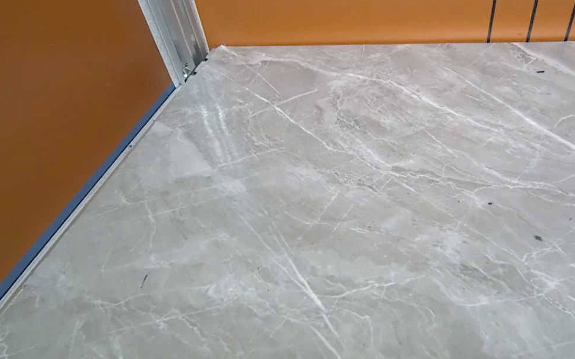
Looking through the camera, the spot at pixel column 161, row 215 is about 0.284 meters away.
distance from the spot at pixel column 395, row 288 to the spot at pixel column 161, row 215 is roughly 0.167 meters
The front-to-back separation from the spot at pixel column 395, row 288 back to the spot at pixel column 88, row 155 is 0.180 meters.
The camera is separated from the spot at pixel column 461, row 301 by 0.186 meters.
